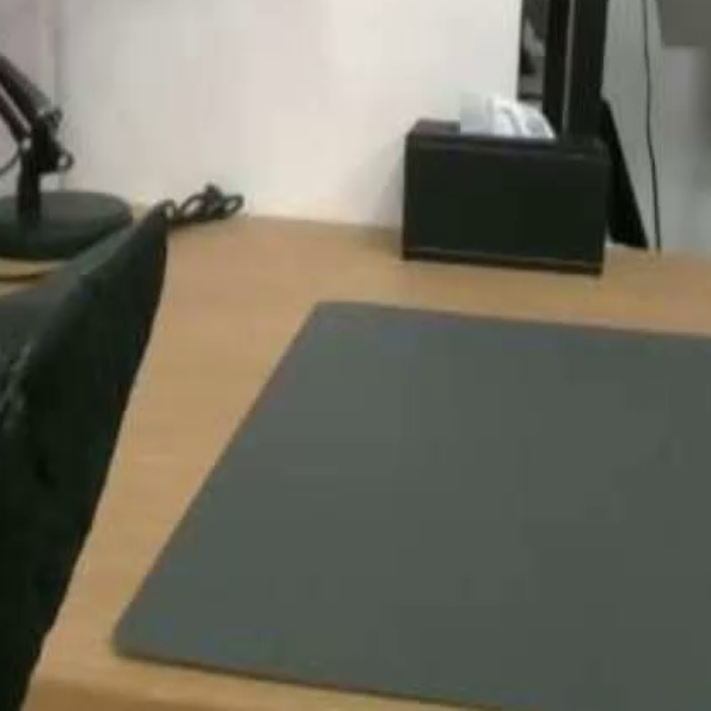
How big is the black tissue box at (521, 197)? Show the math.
Physical size ≈ 20.2 cm
Edge pixels: (404, 188), (607, 205)
Size in the image = √((607 - 404)² + (205 - 188)²) = 204 px
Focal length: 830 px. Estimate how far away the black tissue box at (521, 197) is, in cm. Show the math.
Depth = focal length · physical size / size in the image = 830 · 20.2 / 204 = 82.2 cm
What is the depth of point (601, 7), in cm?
103.8
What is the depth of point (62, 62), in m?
0.98
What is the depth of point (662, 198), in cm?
322.4
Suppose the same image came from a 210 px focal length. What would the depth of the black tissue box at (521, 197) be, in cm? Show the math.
Depth = focal length · physical size / size in the image = 210 · 20.2 / 204 = 20.8 cm
